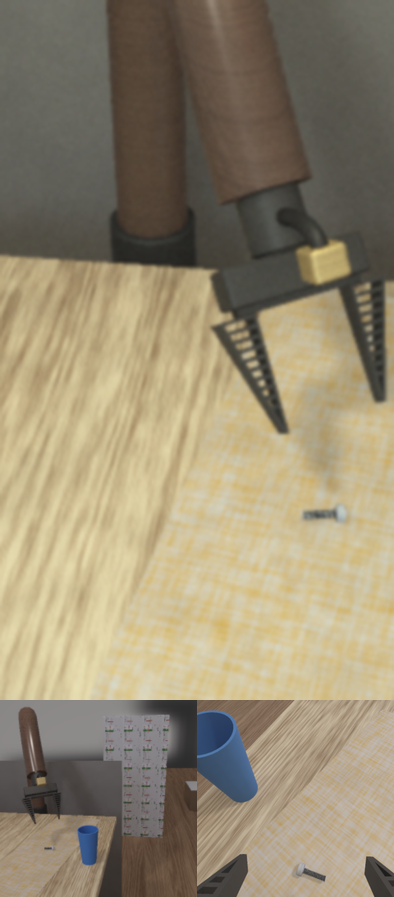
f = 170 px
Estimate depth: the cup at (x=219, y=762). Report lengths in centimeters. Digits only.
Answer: 17.5
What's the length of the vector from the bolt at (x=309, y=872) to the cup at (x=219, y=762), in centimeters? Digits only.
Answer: 15.5
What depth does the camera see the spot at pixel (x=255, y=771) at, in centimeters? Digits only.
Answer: 29.1
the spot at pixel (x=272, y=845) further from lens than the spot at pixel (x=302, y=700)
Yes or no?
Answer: no
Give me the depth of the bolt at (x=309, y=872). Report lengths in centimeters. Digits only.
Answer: 20.2
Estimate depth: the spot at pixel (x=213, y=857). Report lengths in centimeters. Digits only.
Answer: 23.2
